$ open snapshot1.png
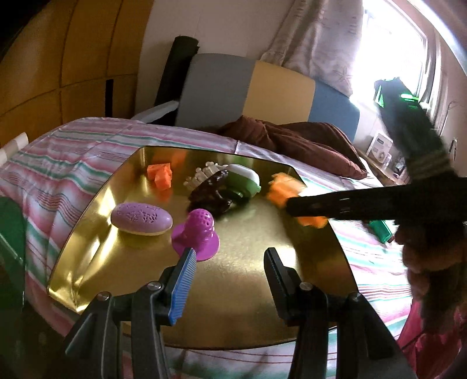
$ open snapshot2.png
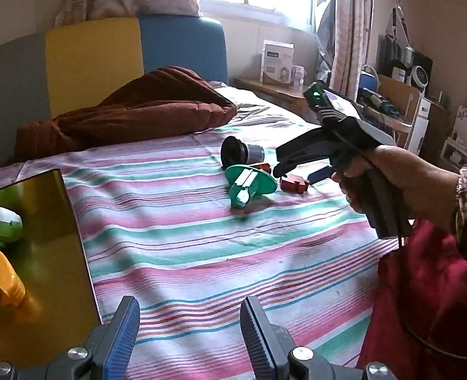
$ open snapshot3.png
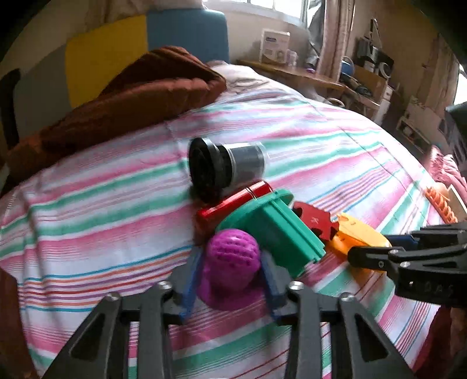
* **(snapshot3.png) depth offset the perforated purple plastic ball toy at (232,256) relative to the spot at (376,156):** -166 millimeters
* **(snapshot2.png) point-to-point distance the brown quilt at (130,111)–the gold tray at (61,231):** 326 millimeters
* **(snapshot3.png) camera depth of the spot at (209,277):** 106 millimeters
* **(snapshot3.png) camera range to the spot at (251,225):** 119 millimeters
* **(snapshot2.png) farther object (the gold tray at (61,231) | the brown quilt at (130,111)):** the brown quilt
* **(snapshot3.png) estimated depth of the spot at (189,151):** 156 millimeters
